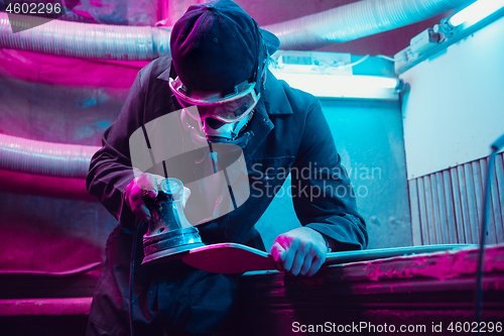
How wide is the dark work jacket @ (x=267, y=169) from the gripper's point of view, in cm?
Best guess: 60.5 centimeters.
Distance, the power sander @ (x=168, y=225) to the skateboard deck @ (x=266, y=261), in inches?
8.4 inches
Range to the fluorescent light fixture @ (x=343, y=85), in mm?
I'd say 1691 millimeters.
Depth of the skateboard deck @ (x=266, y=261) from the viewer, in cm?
It's 96.8 centimeters away.
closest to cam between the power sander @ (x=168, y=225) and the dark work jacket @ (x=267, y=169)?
The power sander is nearer.
